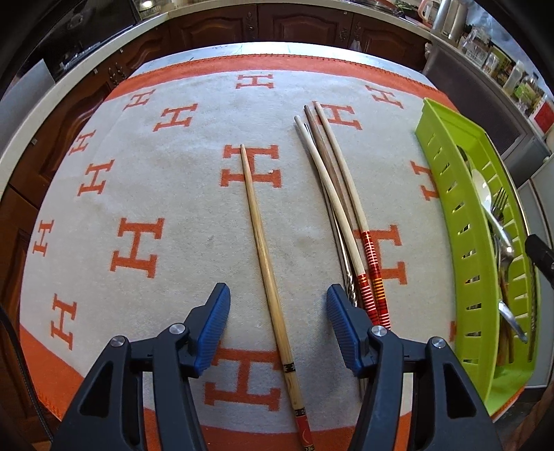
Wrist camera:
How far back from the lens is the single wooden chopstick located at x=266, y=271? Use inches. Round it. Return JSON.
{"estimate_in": 5}
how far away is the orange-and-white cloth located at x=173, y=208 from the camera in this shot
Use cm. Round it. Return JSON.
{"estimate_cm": 15}
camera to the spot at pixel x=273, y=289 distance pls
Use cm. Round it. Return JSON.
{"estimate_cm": 13}
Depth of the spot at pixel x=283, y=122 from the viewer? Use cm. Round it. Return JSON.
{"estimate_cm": 18}
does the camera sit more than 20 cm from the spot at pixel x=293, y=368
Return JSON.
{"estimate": false}
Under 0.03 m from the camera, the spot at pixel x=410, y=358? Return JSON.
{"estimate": false}
